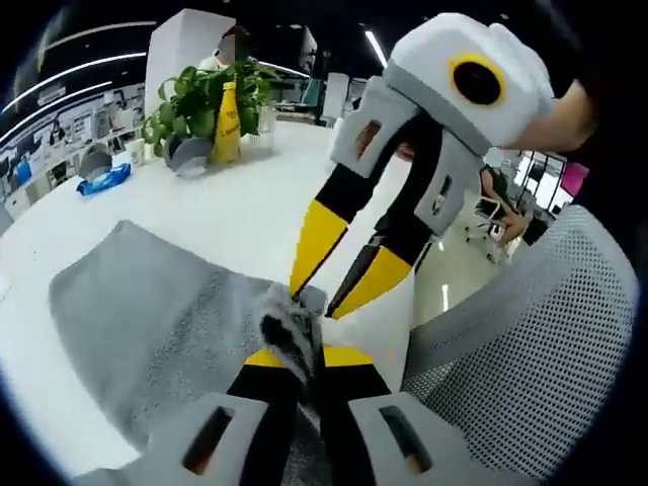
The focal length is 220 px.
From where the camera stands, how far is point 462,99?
0.066 metres

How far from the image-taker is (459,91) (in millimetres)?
63

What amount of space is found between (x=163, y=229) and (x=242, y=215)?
121mm

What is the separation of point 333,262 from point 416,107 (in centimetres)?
18.4

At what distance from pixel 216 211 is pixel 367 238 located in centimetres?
22.7

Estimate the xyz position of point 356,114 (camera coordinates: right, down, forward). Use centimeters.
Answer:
(2.2, -7.0, 9.7)

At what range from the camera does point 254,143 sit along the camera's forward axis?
601 mm

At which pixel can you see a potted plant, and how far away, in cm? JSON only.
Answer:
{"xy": [197, 102], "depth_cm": 36.8}

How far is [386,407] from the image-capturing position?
0.160 feet

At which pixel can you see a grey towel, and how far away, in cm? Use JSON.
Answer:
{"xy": [151, 304], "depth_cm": 15.1}

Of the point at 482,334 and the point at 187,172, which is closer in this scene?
the point at 482,334

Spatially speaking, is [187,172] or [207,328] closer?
[207,328]

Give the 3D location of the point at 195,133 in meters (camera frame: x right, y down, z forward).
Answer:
(-0.284, -0.267, 0.397)

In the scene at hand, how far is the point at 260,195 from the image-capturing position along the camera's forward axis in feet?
1.162

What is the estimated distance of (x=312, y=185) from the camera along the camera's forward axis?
422 millimetres

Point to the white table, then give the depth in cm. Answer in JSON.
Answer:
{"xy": [232, 204], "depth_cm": 32.0}

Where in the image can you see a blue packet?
(101, 180)

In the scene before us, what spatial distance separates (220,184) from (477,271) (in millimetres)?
2225

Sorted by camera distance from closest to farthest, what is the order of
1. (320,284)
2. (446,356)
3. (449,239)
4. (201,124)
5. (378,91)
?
(378,91), (446,356), (320,284), (201,124), (449,239)

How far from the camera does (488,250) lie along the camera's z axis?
6.580 feet

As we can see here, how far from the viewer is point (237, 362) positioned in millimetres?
134

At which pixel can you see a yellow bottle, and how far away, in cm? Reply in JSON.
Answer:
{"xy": [228, 127], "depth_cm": 41.5}
